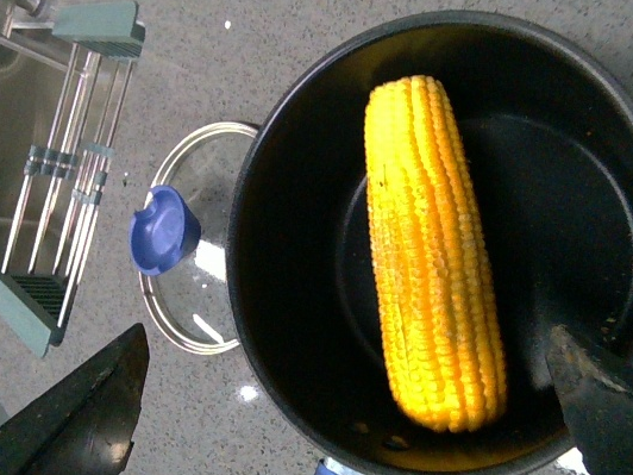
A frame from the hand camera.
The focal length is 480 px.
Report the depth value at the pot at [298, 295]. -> roughly 9.9 inches
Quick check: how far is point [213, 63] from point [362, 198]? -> roughly 7.6 inches
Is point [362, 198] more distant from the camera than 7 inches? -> yes
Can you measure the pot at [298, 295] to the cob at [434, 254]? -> roughly 3.3 inches
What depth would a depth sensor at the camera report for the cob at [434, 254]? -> roughly 7.8 inches
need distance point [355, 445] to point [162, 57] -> roughly 14.9 inches
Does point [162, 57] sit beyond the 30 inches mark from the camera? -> no
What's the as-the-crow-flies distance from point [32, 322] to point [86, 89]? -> roughly 10.5 inches
